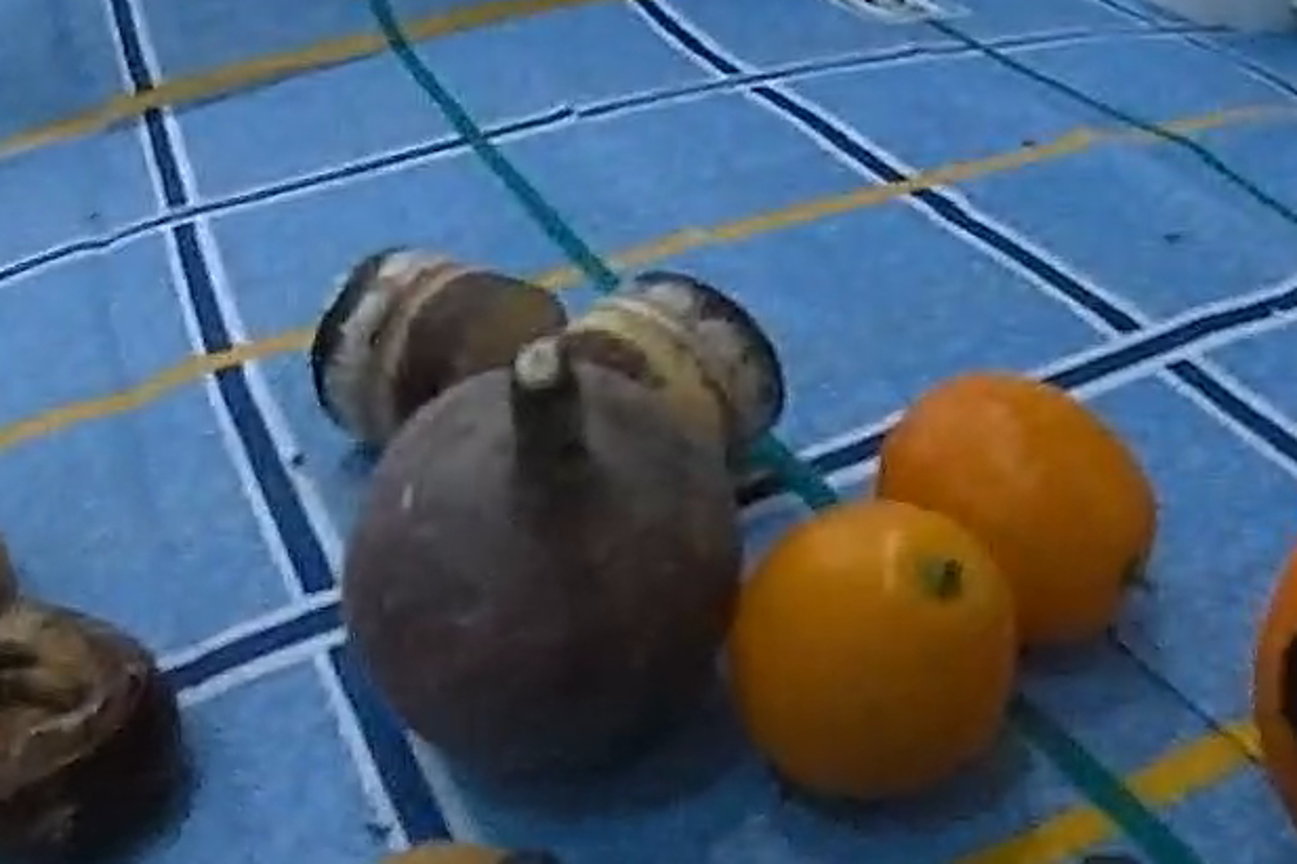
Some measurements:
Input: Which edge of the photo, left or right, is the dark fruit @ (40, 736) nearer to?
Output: Left
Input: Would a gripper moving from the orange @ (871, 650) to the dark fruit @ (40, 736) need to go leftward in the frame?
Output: Yes
